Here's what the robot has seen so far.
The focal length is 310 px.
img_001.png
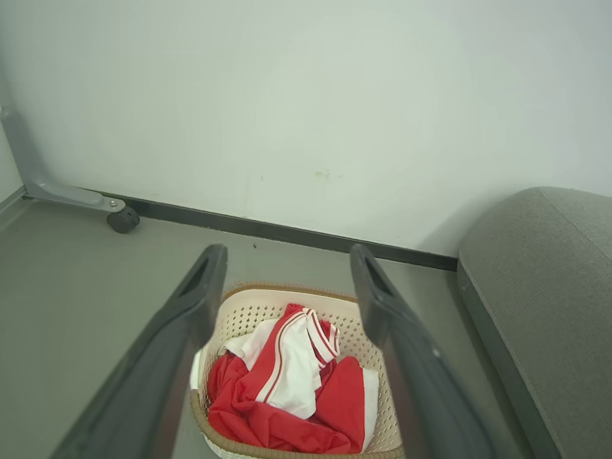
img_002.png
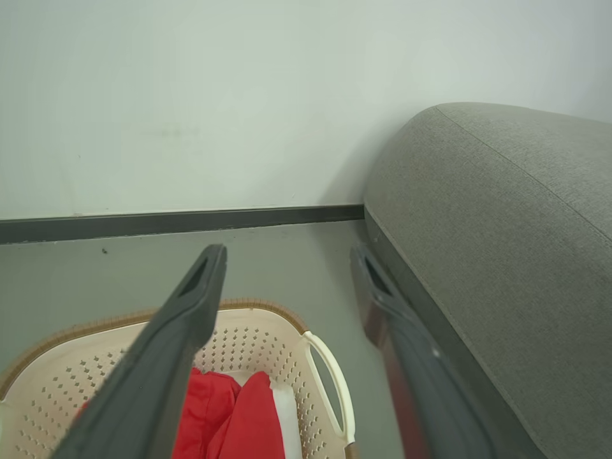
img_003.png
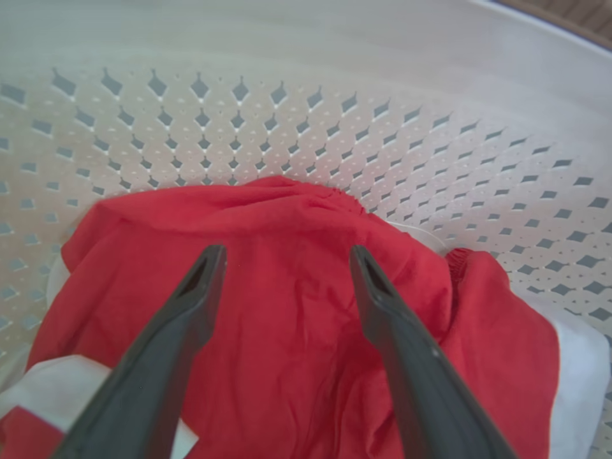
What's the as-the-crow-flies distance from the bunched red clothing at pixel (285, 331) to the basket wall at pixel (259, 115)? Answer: 0.104 metres
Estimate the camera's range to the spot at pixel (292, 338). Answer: 0.157 metres
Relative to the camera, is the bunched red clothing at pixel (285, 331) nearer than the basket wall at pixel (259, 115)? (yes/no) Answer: no
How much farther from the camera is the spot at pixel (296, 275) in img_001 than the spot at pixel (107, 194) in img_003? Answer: 0.574 metres
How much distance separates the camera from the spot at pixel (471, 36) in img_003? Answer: 0.083 metres
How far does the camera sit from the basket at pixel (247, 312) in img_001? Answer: 0.496 metres
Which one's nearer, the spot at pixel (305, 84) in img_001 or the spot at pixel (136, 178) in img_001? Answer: the spot at pixel (305, 84) in img_001
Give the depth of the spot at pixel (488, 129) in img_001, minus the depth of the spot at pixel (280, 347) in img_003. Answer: 0.458 metres
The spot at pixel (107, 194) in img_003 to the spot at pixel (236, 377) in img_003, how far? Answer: 0.106 metres
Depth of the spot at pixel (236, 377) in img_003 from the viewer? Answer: 0.147 metres
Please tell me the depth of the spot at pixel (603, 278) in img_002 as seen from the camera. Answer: 0.312 metres
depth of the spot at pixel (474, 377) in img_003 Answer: 0.135 metres
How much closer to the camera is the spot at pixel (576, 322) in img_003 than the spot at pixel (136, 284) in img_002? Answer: 0.332 metres
